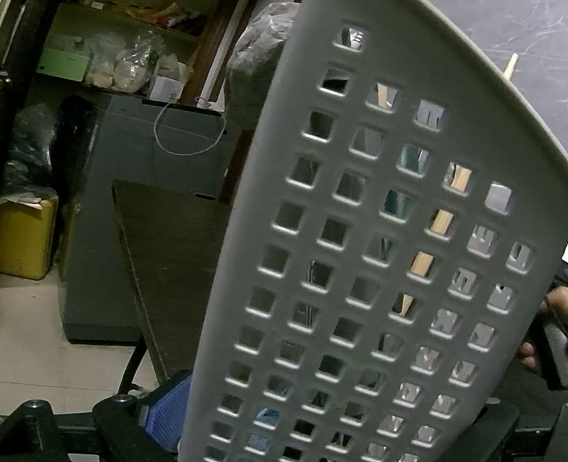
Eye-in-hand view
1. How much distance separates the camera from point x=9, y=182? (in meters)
1.43 m.
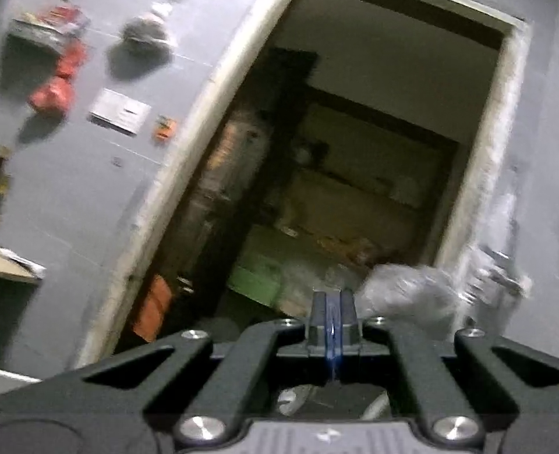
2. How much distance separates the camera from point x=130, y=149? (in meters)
1.11 m.
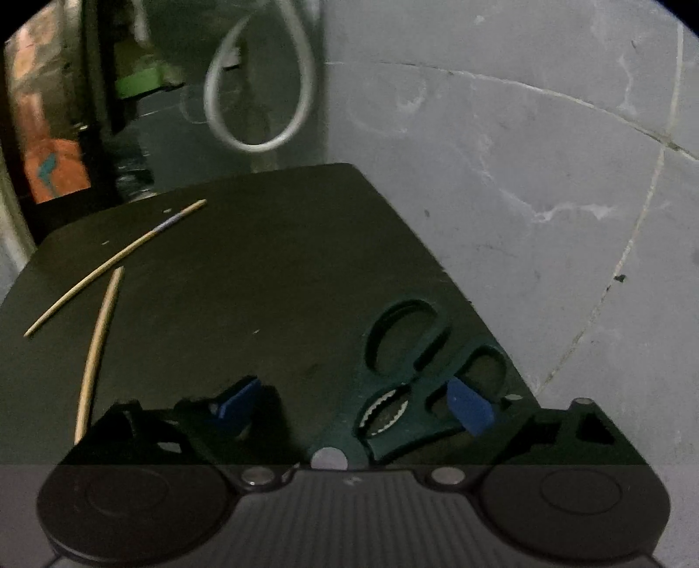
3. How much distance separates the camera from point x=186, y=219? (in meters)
0.31 m.
